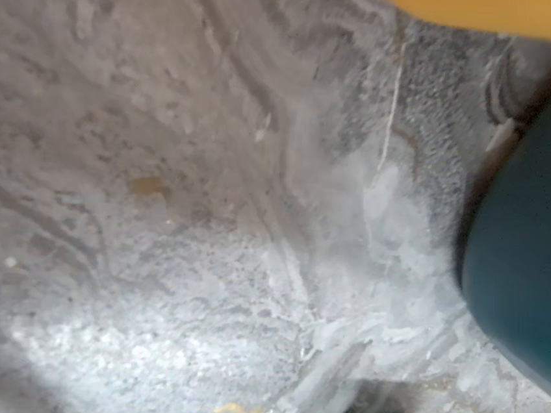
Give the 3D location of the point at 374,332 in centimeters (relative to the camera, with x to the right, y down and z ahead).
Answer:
(3.3, 4.0, 14.4)

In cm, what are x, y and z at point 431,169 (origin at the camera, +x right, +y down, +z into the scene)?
(4.6, -0.9, 13.2)

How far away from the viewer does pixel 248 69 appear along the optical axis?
95 mm

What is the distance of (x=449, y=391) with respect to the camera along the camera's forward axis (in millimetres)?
182

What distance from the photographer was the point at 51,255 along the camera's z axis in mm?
85

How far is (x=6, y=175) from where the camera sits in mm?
78

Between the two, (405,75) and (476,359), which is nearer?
(405,75)

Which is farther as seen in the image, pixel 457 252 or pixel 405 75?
pixel 457 252

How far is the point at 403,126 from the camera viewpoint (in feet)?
0.399

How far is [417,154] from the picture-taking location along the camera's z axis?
128 millimetres

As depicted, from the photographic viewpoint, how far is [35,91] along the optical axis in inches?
3.02

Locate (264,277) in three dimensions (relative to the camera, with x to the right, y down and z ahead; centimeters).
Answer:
(-0.3, 1.8, 11.3)

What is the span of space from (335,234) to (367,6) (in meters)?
0.053

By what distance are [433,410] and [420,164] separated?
0.109 meters

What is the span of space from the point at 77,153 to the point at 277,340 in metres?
0.071

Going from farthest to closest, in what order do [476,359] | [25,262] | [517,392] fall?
[517,392] > [476,359] > [25,262]

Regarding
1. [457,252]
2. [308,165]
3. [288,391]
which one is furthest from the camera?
[457,252]

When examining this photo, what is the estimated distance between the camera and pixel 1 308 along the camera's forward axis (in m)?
0.083

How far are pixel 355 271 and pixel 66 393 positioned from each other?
82 millimetres

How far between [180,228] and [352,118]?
0.163ft

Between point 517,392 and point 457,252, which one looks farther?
point 517,392

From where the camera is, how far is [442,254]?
14.9 cm
